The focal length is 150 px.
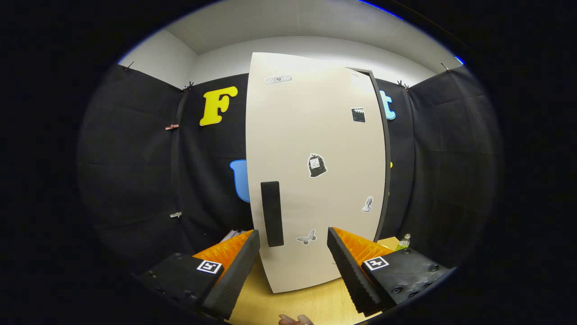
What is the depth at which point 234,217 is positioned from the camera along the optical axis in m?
0.850

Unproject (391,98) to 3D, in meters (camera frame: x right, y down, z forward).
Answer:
(0.710, -0.575, 0.770)

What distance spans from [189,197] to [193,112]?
0.699m

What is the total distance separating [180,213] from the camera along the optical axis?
0.797 meters

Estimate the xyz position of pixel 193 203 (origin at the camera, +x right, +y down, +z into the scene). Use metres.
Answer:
(-0.684, 0.276, 0.828)

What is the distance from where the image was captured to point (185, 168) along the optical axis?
82.8 centimetres

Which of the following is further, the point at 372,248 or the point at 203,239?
the point at 203,239

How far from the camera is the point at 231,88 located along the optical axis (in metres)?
0.810

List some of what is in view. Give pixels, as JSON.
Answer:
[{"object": "dark bag-shaped sticker", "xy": [317, 165]}, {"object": "butterfly sticker", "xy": [308, 239]}, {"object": "shoe cabinet", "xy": [378, 149]}, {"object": "black cloth booth wall", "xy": [135, 171]}, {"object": "small clear bottle", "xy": [404, 242]}]

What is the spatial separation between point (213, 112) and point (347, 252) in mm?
1051

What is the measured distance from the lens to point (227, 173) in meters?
0.845

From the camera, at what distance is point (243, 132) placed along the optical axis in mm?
834

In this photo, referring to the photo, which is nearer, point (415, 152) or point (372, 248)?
point (372, 248)

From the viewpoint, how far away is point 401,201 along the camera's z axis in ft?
2.602

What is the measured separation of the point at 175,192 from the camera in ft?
2.600

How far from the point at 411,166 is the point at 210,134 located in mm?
1362

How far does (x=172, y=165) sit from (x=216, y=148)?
0.384 metres
